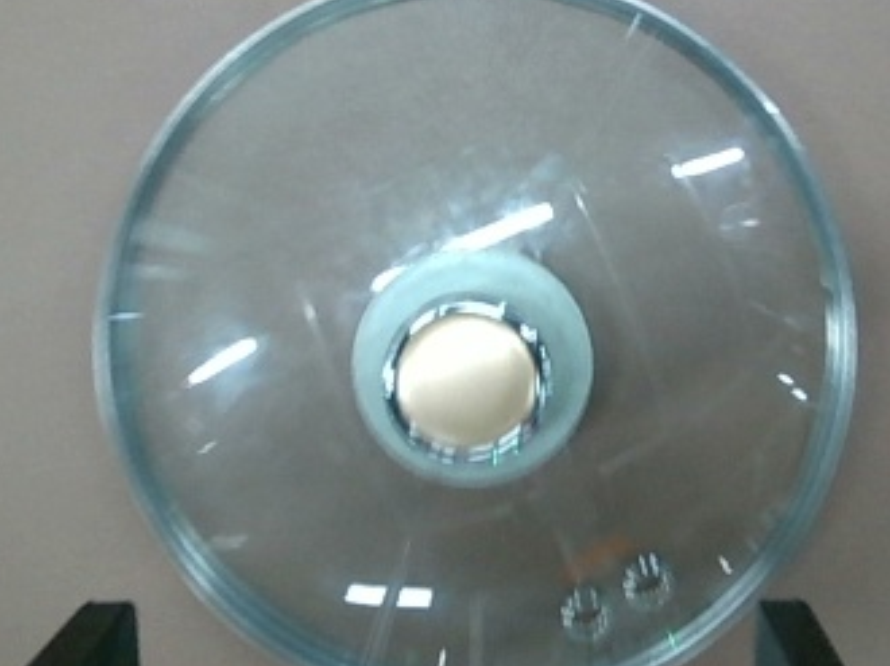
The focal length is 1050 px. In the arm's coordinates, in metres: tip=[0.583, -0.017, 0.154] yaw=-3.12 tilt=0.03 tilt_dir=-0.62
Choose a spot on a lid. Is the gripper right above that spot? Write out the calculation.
Lid: at (473, 338)
Where the gripper would land: (490, 430)
Error right in the picture ≈ -0.004 m
Error up in the picture ≈ 0.026 m
Picture right, in the arm's axes = (cos(yaw), sin(yaw)) = (cos(-3.12), sin(-3.12)) = (-1.000, -0.022)
Picture up, in the arm's axes = (-sin(yaw), cos(yaw)) = (0.022, -1.000)
Move = error right × picture right + error up × picture up = -0.004 × (-1.000, -0.022) + 0.026 × (0.022, -1.000) = (0.005, -0.026) m
New position = tip + move = (0.583, -0.017) + (0.005, -0.026) = (0.588, -0.043) m
Distance to move = √(0.005² + (-0.026)²) = 0.026 m
Lined up (within 0.02 m)? 0.026 ≥ 0.02, so no
